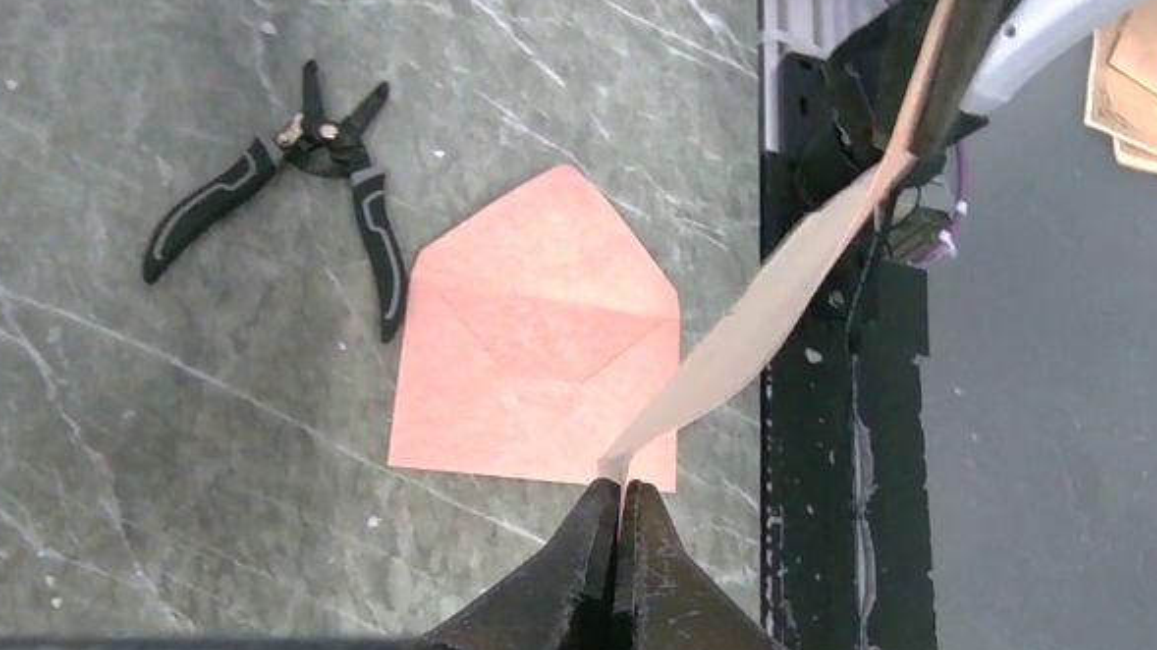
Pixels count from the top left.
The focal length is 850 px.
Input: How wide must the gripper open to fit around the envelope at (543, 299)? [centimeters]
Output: 16.3 centimeters
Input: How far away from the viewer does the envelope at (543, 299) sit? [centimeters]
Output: 50.8 centimeters
